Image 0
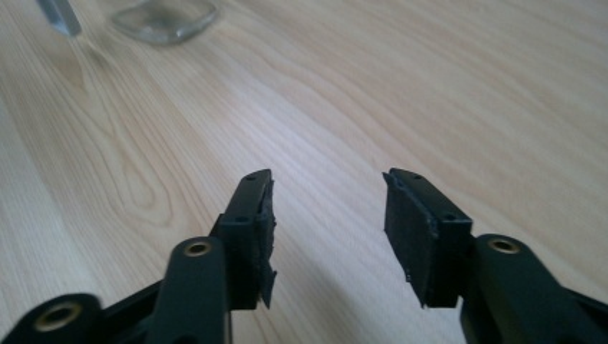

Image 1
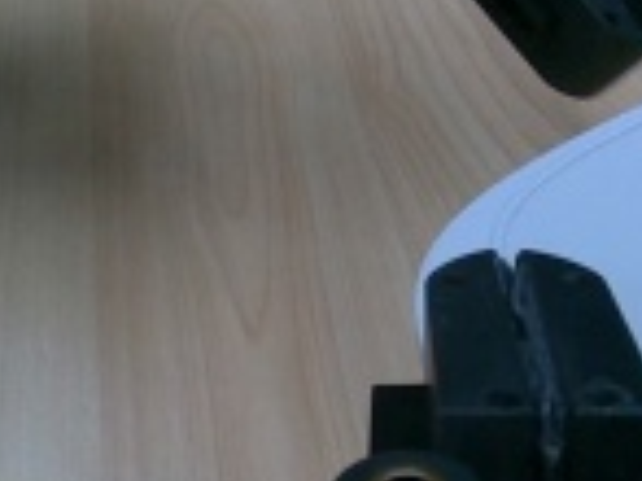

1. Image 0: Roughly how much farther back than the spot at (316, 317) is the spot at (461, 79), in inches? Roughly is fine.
~3 inches.
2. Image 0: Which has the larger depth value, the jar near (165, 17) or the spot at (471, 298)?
The jar near (165, 17).
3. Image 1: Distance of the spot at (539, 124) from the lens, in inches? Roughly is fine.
~13 inches.
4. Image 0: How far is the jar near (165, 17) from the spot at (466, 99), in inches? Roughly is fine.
~9 inches.
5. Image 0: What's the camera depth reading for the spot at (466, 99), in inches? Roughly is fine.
~8 inches.
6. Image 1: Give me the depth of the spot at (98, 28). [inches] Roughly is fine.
~15 inches.
